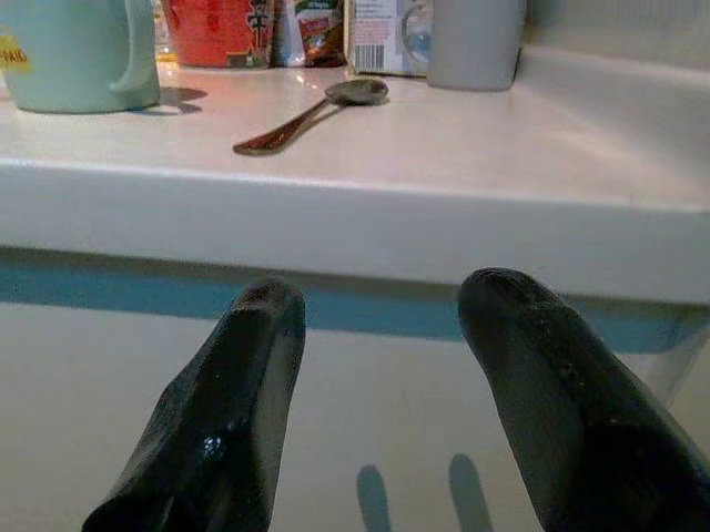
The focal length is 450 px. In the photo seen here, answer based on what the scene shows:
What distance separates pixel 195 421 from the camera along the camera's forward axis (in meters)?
0.060

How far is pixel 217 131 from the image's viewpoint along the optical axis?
20.3 cm

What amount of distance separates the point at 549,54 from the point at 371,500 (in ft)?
1.075

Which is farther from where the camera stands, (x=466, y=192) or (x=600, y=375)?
(x=466, y=192)

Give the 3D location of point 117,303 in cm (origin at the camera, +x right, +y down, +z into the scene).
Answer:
(-9.9, 1.7, 19.0)

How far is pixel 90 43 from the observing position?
0.732 ft

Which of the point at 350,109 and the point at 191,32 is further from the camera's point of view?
the point at 191,32

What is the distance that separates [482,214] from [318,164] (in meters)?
0.060

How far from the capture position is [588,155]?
0.187 metres

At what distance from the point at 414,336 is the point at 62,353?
16.3 cm

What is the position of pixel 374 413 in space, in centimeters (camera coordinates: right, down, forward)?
(1.1, 6.9, 20.4)

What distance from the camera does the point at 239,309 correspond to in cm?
8.3

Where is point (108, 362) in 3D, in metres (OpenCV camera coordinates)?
(-0.113, 0.046, 0.209)

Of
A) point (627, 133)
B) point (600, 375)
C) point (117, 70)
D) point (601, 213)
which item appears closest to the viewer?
point (600, 375)

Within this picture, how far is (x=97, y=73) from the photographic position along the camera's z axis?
0.231 m

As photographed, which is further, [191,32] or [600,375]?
[191,32]

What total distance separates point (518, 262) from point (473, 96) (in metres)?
0.237

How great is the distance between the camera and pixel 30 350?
211 mm

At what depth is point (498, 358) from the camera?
3.43 inches

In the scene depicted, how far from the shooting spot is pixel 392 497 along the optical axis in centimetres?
23.4

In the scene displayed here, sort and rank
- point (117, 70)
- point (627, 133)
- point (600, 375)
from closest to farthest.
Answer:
point (600, 375) < point (627, 133) < point (117, 70)

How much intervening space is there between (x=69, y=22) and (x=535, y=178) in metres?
0.226

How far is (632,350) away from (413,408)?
0.299 feet
